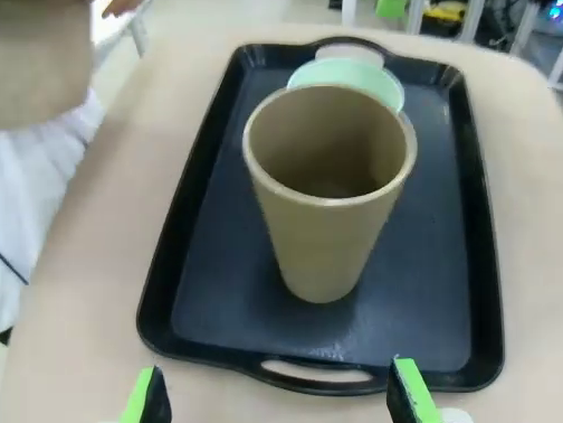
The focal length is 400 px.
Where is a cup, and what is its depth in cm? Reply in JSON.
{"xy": [331, 153], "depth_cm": 26.3}
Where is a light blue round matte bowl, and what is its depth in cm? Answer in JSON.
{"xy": [361, 75], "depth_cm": 39.2}
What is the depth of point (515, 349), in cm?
31.4
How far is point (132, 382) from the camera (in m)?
0.297
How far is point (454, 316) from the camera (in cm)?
32.7
